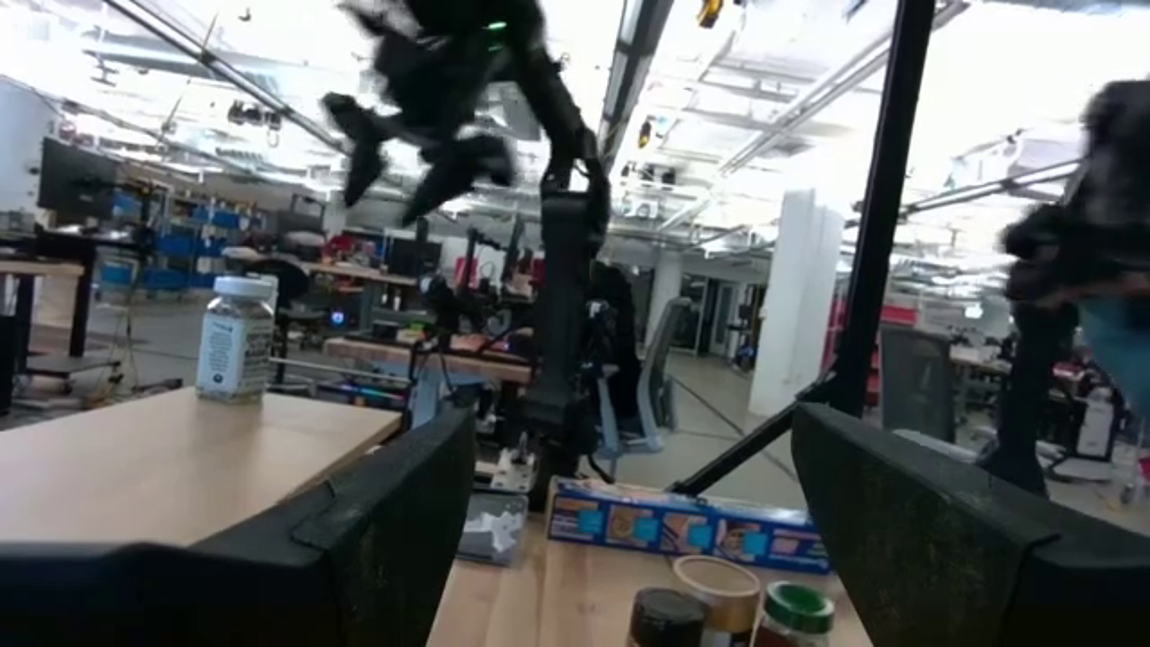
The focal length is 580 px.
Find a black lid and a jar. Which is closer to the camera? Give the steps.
Black lid: at (669, 613), depth: about 34.4 cm
Jar: at (234, 369), depth: about 50.1 cm
Comparison: 34.4 < 50.1
Closer: black lid
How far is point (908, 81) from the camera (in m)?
0.718
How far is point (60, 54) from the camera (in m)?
4.335
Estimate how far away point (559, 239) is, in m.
0.717
